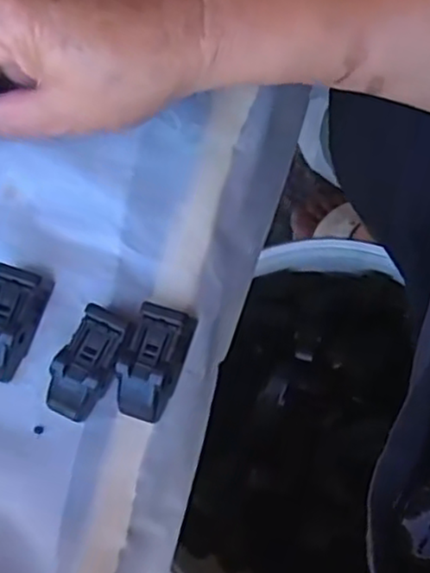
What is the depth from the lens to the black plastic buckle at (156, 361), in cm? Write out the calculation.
Opposite edges: (170, 308), (132, 417)
Real size across the line of sight ≈ 5.1 cm
Size in the image = √((170 − 132)² + (417 − 308)²) = 115 px
Focal length ≈ 690 px
Distance from the camera = focal length × real size ÷ size in the image = 690 × 5.1 ÷ 115 = 30.6 cm
